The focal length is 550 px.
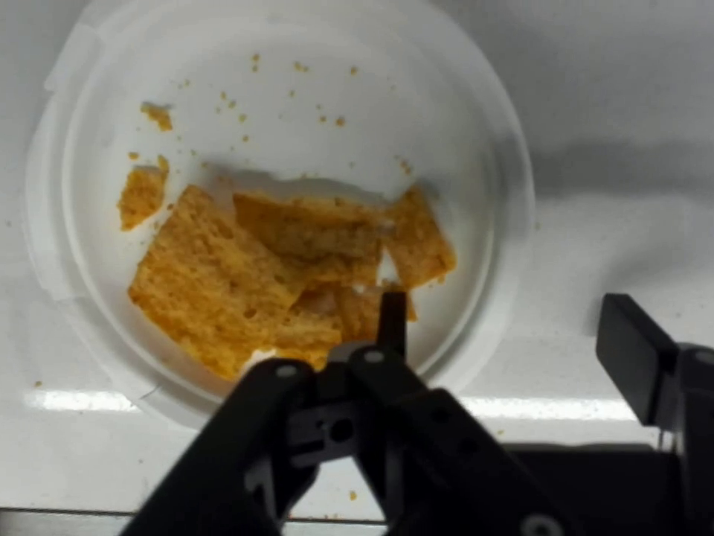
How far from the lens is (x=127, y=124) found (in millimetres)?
175

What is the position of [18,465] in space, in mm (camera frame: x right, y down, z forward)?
(-128, 75, 219)

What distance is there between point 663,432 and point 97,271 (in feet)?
0.56

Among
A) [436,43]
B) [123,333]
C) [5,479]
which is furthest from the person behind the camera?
[5,479]

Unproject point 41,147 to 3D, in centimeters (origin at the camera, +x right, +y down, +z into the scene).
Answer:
(-9.9, -3.8, 18.1)

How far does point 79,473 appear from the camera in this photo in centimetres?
21.6

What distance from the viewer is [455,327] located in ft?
0.57

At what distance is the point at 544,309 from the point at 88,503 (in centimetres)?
18.7

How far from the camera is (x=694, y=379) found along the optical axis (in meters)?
0.11

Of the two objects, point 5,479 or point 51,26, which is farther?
point 5,479

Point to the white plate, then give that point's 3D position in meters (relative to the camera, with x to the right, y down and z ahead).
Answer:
[280, 112], at (-0.023, -0.047, 0.165)

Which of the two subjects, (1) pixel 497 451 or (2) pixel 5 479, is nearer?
(1) pixel 497 451

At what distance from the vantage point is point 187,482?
0.289ft

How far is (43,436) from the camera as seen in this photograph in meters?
0.21

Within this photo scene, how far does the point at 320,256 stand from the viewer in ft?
0.55

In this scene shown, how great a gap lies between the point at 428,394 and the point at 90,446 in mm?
163

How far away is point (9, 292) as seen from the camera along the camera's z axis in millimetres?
199

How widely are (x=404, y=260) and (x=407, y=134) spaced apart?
3.8cm
